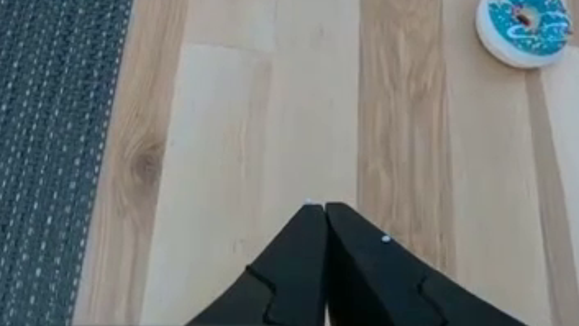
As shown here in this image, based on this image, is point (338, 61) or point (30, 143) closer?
point (30, 143)

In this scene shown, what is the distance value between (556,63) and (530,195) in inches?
3.13

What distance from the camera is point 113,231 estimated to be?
0.721 ft

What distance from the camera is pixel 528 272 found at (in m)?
0.246

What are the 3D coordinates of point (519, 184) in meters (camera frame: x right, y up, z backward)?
(0.111, -0.010, -0.259)

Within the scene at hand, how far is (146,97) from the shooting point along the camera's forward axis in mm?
240

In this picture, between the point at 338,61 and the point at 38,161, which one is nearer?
the point at 38,161

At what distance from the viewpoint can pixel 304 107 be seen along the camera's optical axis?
25.2 cm

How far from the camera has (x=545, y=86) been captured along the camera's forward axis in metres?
0.279

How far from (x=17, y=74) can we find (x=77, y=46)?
0.095 ft

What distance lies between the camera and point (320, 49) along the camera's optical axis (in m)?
0.263

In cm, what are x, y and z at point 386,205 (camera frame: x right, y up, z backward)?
(4.4, -1.9, -24.4)

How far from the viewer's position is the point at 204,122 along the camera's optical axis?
0.241 m

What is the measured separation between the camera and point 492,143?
26.3cm

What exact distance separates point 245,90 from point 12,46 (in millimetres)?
108

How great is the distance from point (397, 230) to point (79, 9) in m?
0.181

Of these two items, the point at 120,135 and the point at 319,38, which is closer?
the point at 120,135

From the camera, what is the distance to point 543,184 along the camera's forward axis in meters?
0.261

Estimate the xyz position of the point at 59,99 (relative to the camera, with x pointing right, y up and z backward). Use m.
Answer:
(-0.102, 0.028, -0.232)

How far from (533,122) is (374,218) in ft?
0.334

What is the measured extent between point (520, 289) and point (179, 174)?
0.161 meters
